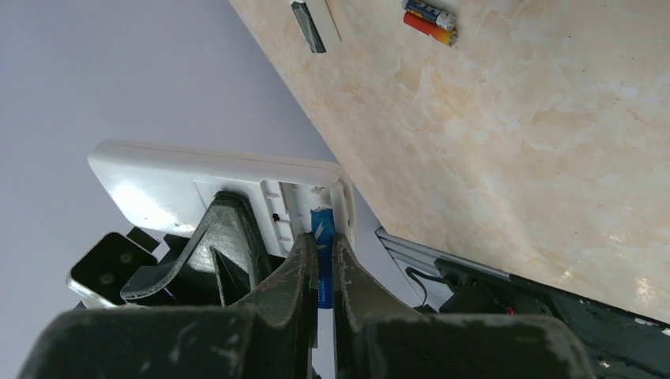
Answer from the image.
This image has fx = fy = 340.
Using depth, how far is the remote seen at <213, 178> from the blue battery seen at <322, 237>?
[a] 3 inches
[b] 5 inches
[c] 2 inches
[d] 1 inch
[c]
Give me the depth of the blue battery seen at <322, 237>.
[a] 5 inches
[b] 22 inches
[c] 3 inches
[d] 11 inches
[a]
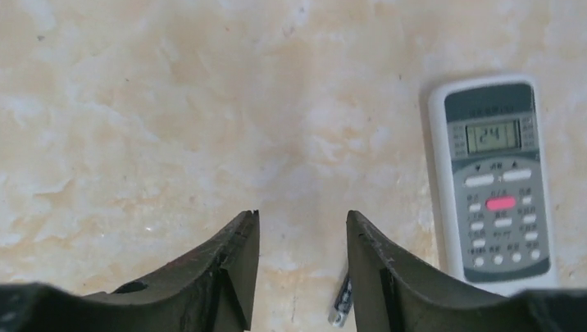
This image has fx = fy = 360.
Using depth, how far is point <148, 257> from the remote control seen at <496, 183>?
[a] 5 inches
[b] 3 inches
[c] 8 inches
[c]
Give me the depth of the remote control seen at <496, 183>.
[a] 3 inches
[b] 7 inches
[b]
